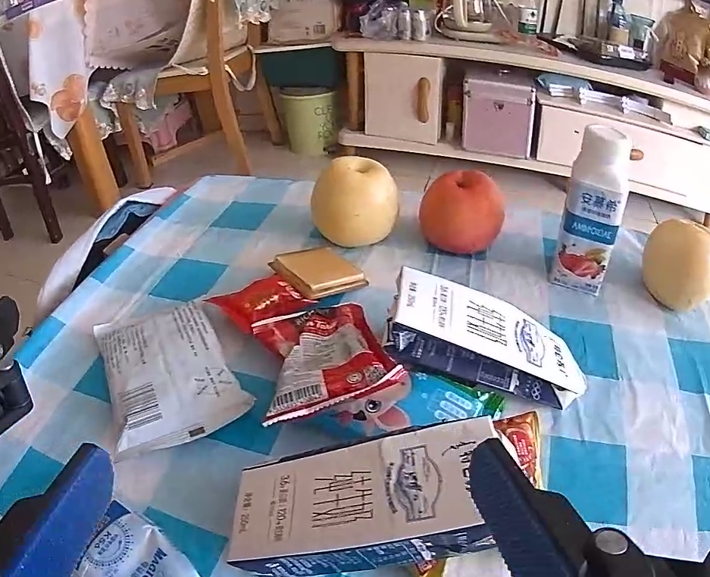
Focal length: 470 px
The estimated depth of the apple at [462, 210] from the camera is 38.4 centimetres.
Between the flattened milk carton at [368, 509] and the yogurt bottle at [592, 210], the one that lies farther from the camera is the yogurt bottle.
The white wrapper at [170, 378] sits 28.2 centimetres from the camera.
Between the gold packet at [318, 272] and the spot at pixel [132, 113], the one closer to the camera is the gold packet at [318, 272].
Relative to the small blue-and-white packet at [141, 565], the spot at pixel [529, 113] is further back by 106.8 centimetres.
From where the picture was taken, the spot at pixel [328, 522] is about 18.6 centimetres away.
